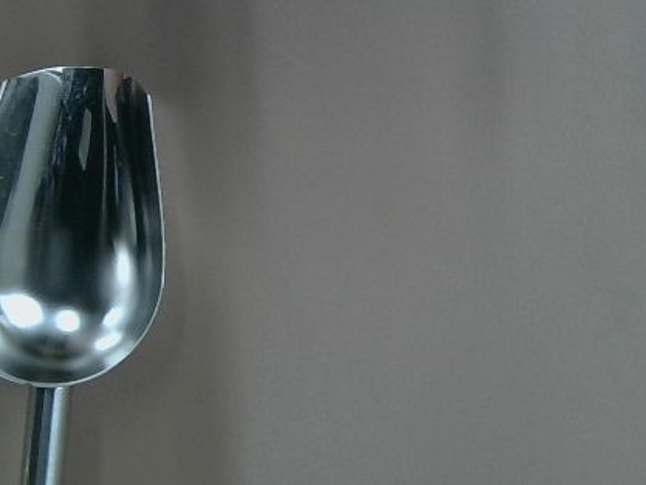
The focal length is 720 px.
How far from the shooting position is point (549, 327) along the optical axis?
0.36 metres

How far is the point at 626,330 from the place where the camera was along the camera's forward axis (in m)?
0.36

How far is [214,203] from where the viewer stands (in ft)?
1.17

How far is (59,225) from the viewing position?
0.33 m

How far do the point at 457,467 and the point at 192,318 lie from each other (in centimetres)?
15.5

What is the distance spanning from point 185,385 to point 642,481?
23.8 cm

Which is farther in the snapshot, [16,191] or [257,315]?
[257,315]

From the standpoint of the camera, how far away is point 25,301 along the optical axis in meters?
0.32

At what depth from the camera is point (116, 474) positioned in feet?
1.22

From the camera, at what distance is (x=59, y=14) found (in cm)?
34.3

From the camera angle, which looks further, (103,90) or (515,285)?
(515,285)

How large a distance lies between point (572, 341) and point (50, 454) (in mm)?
256

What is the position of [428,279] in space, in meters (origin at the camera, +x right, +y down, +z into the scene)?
(0.053, 0.019, 0.359)

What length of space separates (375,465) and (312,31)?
0.22 metres

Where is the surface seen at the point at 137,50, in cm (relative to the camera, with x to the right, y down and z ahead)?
(-9.1, -9.4, 34.6)

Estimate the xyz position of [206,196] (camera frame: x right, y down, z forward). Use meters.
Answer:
(-0.058, -0.023, 0.355)

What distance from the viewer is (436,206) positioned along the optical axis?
1.164 ft

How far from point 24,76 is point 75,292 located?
4.10 inches

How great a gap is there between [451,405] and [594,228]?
0.11 meters

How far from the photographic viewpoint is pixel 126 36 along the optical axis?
34.5 cm
